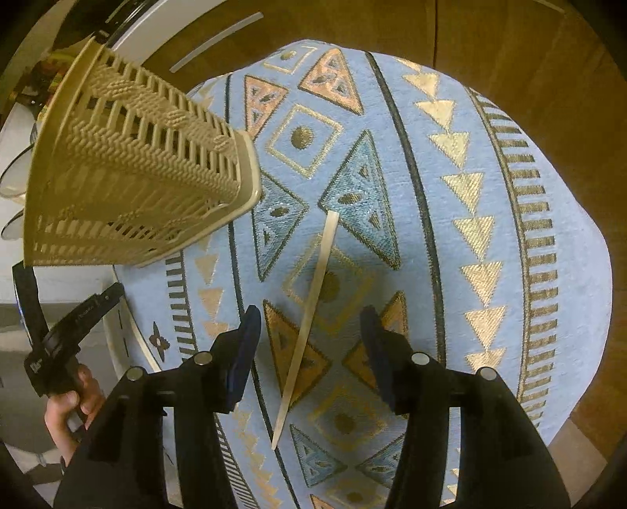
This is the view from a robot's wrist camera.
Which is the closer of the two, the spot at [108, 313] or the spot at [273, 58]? the spot at [273, 58]
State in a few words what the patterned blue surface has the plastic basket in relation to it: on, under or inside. The basket is on it.
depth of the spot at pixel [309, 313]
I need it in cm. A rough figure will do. about 15 centimeters
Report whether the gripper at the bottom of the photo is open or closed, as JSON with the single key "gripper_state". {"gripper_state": "open"}
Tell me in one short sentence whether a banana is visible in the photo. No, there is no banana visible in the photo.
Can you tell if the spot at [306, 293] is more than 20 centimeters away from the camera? no
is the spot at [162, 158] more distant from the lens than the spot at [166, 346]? no
